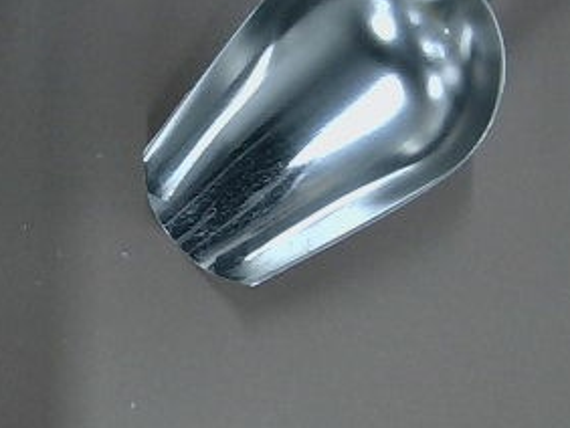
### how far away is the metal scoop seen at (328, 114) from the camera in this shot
369 mm

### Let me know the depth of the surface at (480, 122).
360 mm

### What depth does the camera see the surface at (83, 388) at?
379 mm

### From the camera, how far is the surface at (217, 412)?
383 mm

